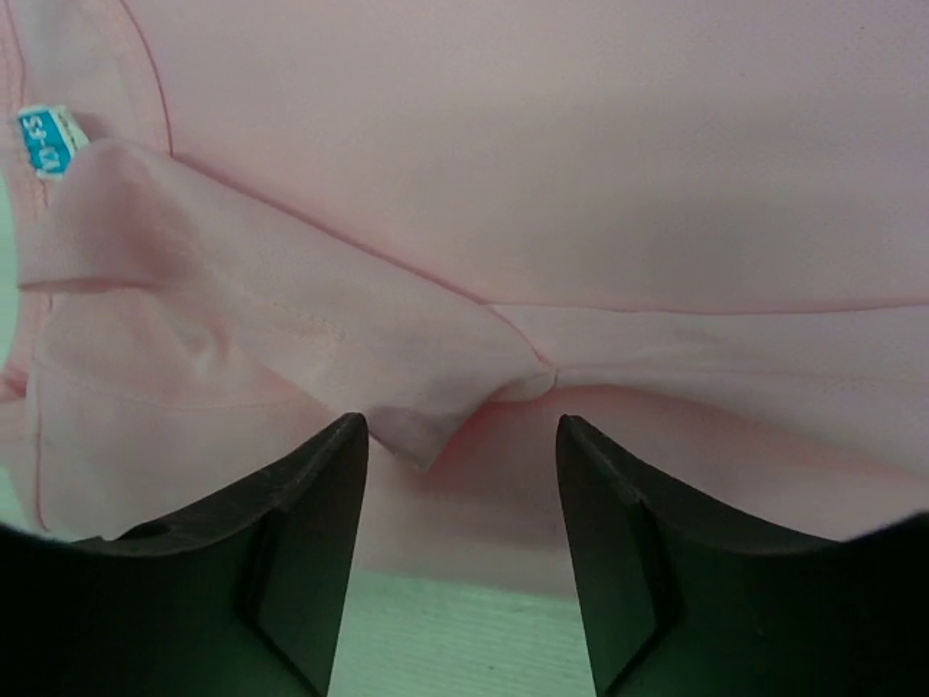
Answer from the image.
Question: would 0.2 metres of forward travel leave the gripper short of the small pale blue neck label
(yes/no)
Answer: no

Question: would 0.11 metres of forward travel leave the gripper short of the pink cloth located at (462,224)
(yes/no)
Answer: no

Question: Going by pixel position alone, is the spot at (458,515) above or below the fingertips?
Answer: below

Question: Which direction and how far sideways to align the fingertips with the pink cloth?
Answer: 0.003 metres right

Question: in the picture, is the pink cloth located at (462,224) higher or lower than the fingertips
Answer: higher

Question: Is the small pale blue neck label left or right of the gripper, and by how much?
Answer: 0.136 metres left

